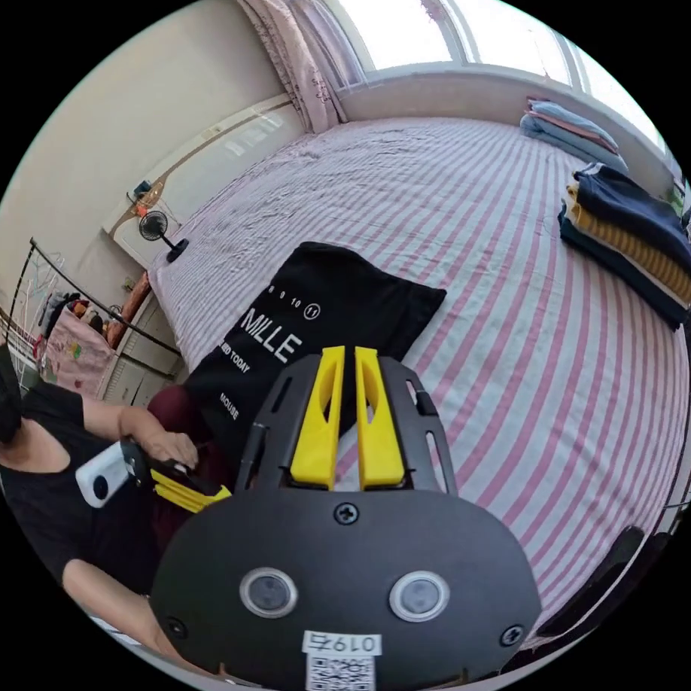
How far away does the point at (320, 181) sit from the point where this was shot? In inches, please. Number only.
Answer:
39.1
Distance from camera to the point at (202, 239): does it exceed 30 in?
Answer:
Yes.
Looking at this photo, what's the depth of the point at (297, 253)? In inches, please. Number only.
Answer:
22.0
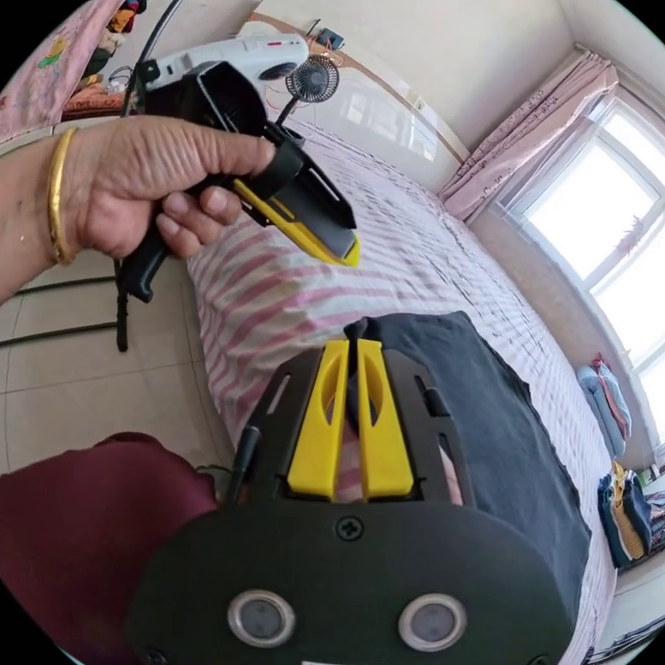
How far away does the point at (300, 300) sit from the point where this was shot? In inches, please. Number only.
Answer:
13.9
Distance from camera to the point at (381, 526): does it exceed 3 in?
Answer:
No.
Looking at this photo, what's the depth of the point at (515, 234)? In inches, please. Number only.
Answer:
89.1
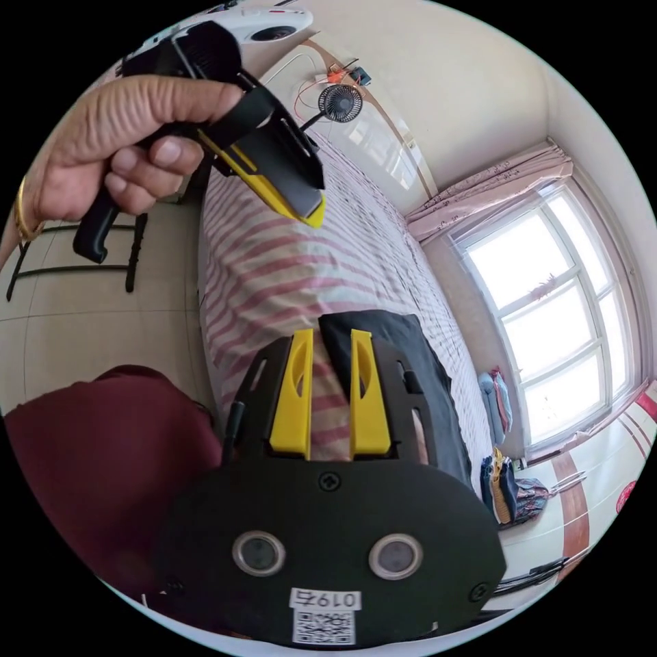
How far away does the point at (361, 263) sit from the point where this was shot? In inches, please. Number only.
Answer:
21.2
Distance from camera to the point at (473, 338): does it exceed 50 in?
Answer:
Yes.
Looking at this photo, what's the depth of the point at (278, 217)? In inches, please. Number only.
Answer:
14.3
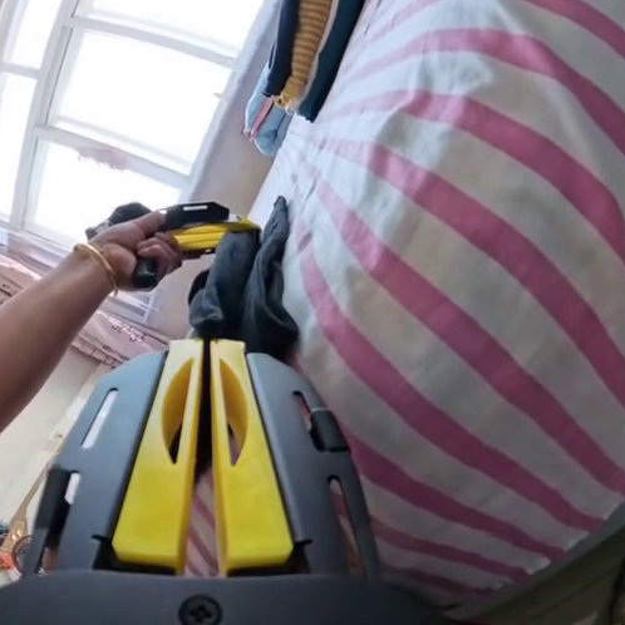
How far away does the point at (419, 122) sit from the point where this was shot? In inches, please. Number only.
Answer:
9.4
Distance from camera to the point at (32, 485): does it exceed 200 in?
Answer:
No.
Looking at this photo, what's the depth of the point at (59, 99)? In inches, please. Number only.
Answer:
106.4
